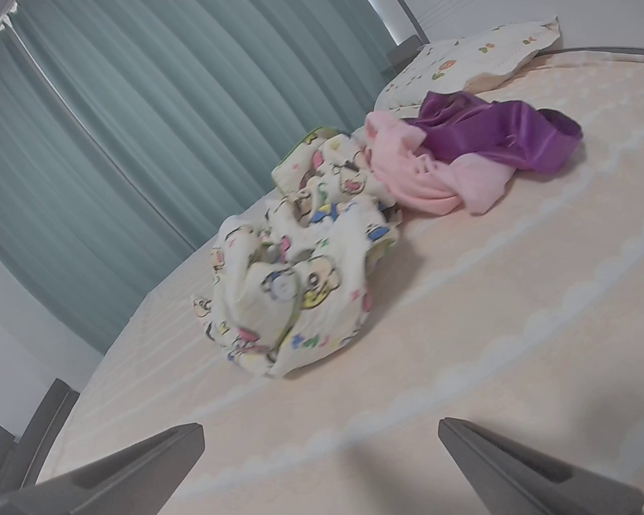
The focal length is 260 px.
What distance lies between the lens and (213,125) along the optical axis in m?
1.327

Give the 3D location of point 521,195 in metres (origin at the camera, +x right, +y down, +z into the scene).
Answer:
(0.175, -0.060, 0.195)

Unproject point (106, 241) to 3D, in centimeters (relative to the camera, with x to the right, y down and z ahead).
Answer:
(-150.0, -16.3, 148.9)

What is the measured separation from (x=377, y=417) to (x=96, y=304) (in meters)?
2.445

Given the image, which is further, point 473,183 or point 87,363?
point 87,363

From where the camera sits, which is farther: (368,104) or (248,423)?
(368,104)

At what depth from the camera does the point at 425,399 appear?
0.392 ft

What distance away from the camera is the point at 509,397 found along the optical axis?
9.4cm

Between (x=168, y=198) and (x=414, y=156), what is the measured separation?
5.326ft

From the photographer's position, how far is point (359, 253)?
168mm

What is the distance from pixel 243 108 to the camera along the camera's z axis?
1.313 metres

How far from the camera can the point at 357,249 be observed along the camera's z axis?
0.170 metres

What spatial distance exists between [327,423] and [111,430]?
0.452 metres

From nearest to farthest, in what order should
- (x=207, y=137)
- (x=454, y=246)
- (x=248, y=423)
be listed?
1. (x=248, y=423)
2. (x=454, y=246)
3. (x=207, y=137)

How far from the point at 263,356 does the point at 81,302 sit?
8.037 ft

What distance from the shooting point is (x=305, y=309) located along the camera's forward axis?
16.6 centimetres

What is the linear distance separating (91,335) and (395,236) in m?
2.761

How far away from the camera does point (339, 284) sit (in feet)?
0.547

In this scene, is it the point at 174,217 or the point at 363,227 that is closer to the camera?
the point at 363,227

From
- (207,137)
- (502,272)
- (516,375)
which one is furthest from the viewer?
(207,137)

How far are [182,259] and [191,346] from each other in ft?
4.861

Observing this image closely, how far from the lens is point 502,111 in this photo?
20.5 centimetres

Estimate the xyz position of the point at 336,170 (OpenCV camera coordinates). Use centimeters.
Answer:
(1.4, -8.4, 24.8)
